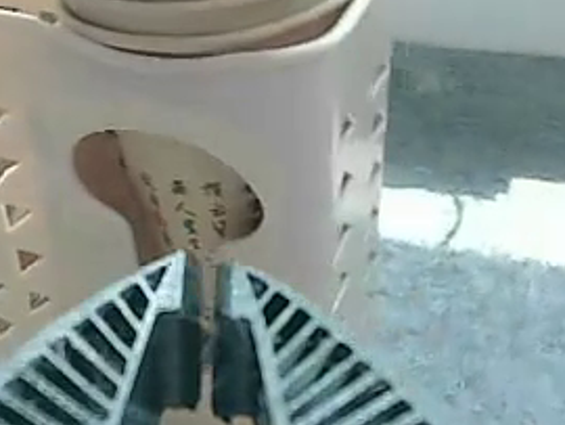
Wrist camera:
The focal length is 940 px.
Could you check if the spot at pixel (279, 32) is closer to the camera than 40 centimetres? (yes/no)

yes

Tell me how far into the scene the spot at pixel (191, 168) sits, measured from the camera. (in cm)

21.3 centimetres from the camera.

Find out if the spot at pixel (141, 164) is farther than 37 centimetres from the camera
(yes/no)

no

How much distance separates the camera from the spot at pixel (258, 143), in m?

I'd say 0.195 metres.

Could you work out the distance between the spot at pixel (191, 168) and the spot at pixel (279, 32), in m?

Roughly 0.043 metres.

